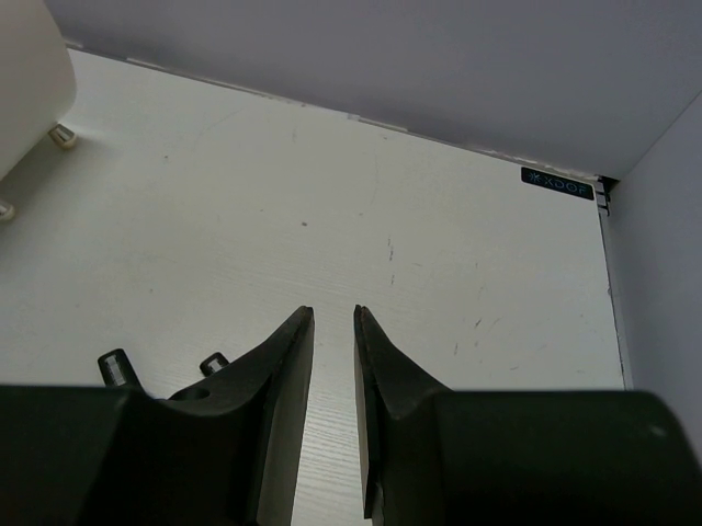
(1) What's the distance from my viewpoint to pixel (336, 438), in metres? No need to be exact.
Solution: 0.39 m
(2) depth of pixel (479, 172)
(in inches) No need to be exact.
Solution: 24 in
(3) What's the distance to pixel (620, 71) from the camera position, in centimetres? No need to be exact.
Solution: 54 cm
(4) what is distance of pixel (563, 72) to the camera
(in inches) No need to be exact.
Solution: 22 in
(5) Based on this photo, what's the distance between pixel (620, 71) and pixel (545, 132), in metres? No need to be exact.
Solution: 0.12 m
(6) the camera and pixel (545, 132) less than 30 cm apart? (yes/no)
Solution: no
